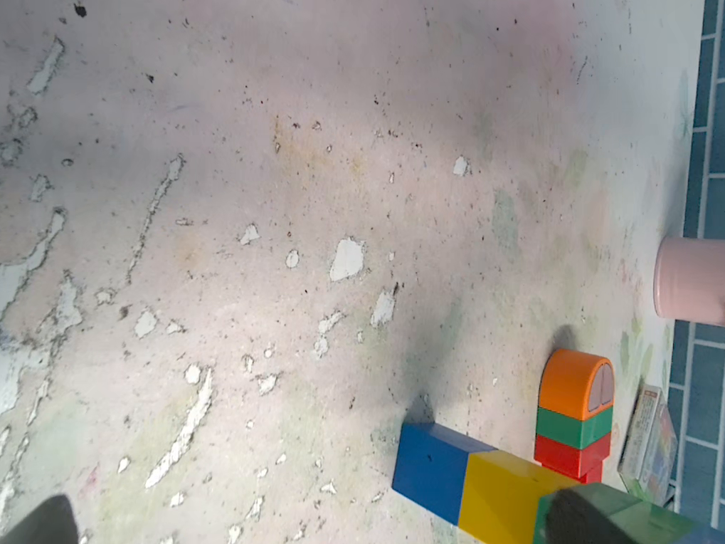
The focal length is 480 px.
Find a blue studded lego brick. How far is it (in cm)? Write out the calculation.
Location: (432, 448)
Edge pixels: (398, 449), (464, 481)
Size in the image = √((464 - 398)² + (481 - 449)²) = 73 px
Actual size ≈ 3.4 cm
Depth = focal length · actual size / size in the image = 480 · 3.4 / 73 = 22.4 cm
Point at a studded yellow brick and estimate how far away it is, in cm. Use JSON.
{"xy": [508, 484], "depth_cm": 20.8}
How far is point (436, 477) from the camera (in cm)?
23.2
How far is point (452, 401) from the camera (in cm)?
28.1
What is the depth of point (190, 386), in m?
0.169
